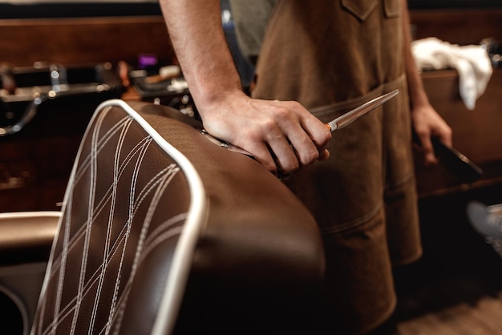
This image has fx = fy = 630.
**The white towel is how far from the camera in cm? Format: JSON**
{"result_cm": 155}

